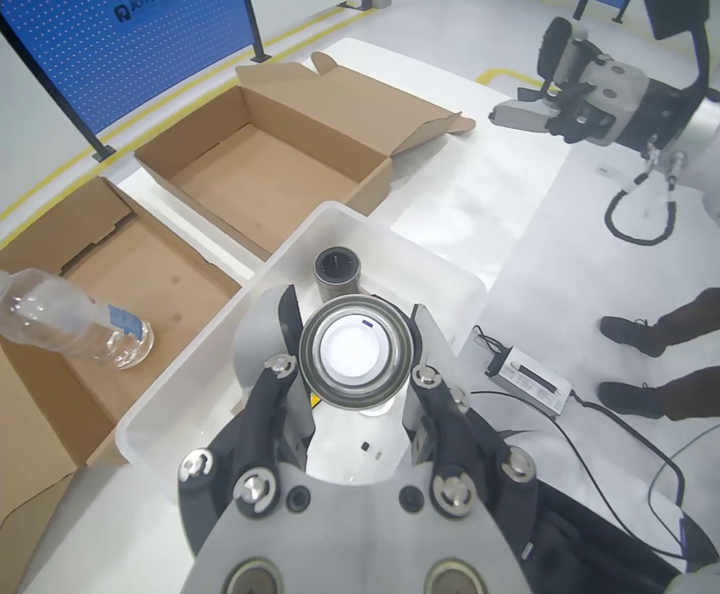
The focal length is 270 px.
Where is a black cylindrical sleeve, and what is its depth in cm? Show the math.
Position in the image: (335, 271)
Endpoints: (315, 278), (360, 266)
Size in the image = sqrt((360 - 315)^2 + (278 - 266)^2) = 47 px
Actual size ≈ 4.9 cm
Distance = focal length * actual size / size in the image = 270 * 4.9 / 47 = 28.1 cm
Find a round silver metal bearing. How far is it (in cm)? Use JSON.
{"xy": [356, 350], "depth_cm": 10.9}
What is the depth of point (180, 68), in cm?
179.0
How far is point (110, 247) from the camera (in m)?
0.383
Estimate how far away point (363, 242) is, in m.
0.317
